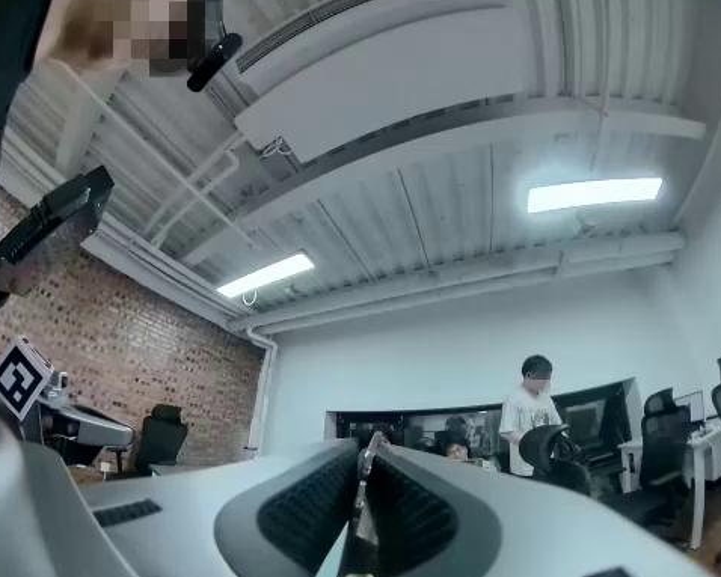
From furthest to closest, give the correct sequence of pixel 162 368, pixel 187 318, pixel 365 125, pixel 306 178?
1. pixel 187 318
2. pixel 162 368
3. pixel 306 178
4. pixel 365 125

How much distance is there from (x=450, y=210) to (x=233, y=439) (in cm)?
361.2

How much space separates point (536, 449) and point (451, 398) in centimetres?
172.8

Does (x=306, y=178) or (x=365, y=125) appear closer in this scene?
(x=365, y=125)

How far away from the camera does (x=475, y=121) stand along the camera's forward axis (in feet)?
3.718

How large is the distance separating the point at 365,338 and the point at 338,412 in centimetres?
96.4

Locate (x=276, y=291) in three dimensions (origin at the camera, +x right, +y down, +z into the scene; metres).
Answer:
(-1.104, 0.026, 2.930)

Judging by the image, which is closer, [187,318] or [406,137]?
[406,137]

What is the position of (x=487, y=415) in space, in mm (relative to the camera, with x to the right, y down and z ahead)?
(1298, 1259, 1893)

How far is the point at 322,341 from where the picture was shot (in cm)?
303.5

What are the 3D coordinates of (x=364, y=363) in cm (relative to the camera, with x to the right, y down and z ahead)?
(4.2, 90.3, 262.7)

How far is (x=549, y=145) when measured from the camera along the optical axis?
1310 mm

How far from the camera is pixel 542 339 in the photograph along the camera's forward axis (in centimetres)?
191.7

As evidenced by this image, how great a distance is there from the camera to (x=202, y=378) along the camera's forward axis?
2.322m

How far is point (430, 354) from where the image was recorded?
236.7 cm

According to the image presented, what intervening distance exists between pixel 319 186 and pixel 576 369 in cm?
281.9

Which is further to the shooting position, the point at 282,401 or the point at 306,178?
the point at 282,401

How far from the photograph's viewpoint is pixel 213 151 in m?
1.476

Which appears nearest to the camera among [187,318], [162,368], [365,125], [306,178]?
[365,125]

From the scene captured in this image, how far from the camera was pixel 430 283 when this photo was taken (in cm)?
204.2

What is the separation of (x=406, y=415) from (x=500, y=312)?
5.042 ft

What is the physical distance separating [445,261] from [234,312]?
2677 mm

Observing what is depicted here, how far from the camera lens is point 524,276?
187.1cm
